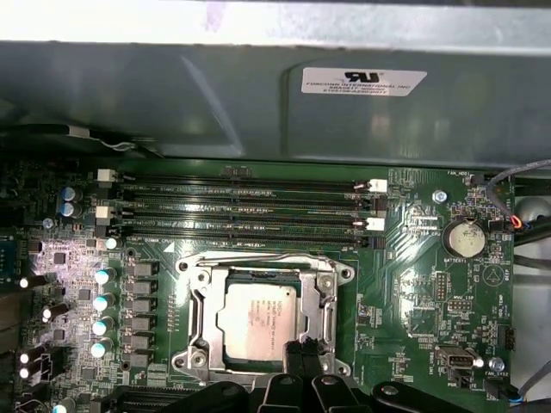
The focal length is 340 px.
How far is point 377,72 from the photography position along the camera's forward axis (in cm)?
8.3

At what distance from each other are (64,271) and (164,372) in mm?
84

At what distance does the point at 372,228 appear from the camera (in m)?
0.18

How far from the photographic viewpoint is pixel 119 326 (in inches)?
7.85

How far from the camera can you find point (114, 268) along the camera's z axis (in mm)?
200

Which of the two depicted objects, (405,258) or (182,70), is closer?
(182,70)

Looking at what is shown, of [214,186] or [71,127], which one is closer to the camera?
[71,127]

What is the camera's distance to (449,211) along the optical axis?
196 mm

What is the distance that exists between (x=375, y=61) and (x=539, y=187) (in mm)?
195

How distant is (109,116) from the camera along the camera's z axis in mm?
141

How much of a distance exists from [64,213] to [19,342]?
8.3cm

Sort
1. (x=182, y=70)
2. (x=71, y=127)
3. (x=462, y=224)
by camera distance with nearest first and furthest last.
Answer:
(x=182, y=70)
(x=71, y=127)
(x=462, y=224)

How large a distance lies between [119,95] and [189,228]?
0.10m

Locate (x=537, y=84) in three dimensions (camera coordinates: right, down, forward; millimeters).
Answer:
(68, -33, 87)

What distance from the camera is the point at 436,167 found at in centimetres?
19.8

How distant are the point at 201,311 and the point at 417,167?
0.488ft

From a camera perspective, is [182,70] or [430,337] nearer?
[182,70]

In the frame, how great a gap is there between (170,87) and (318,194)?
113 millimetres

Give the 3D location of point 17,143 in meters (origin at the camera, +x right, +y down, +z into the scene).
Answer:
(-0.126, -0.034, 0.166)

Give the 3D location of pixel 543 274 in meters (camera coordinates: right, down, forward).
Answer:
(0.167, 0.039, 0.209)

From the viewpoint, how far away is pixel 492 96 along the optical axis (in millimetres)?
95

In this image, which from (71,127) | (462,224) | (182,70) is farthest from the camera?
(462,224)

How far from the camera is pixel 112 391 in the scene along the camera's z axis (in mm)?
198
